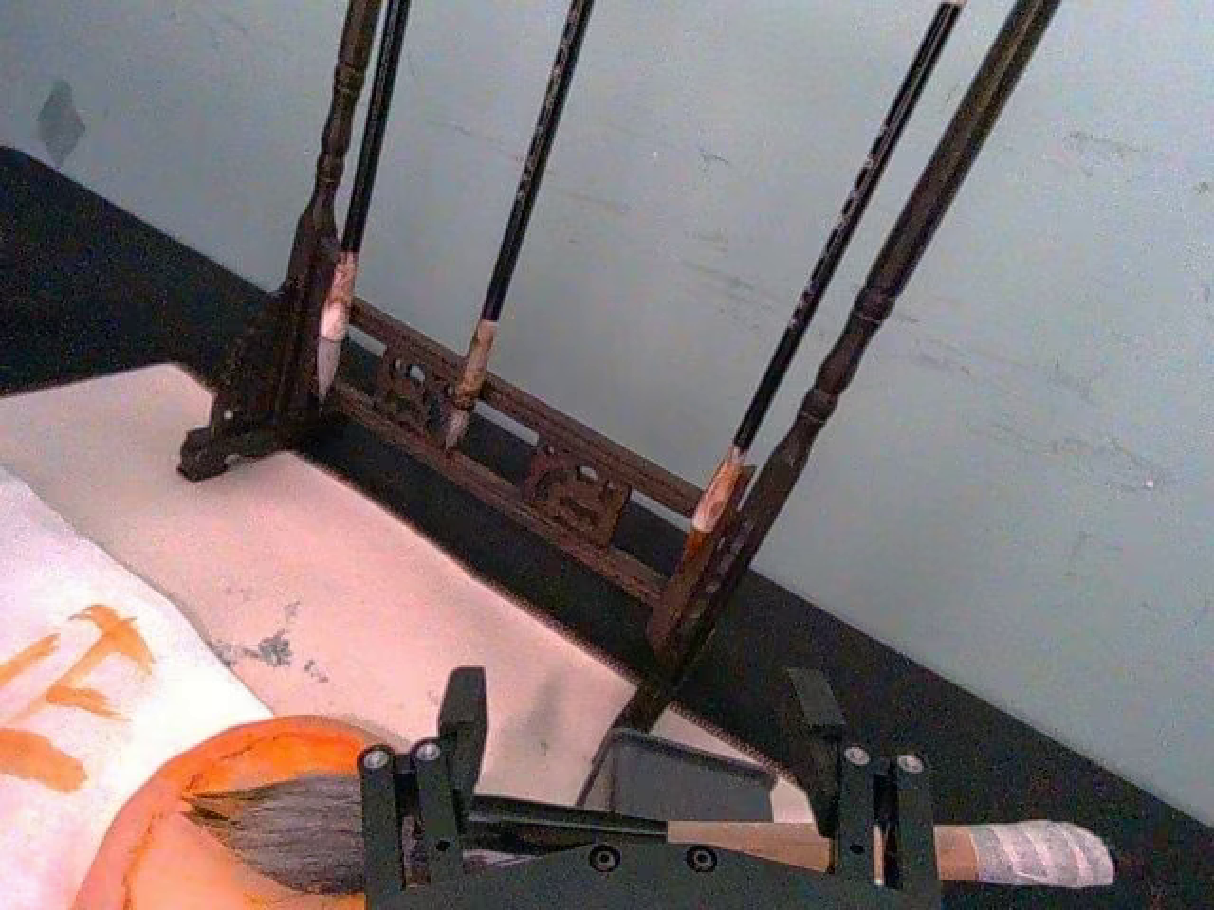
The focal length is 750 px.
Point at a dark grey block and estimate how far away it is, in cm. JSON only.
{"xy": [683, 778], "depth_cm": 25.1}
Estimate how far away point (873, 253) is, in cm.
40.6
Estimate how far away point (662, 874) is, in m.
0.10
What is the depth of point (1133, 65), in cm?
33.5
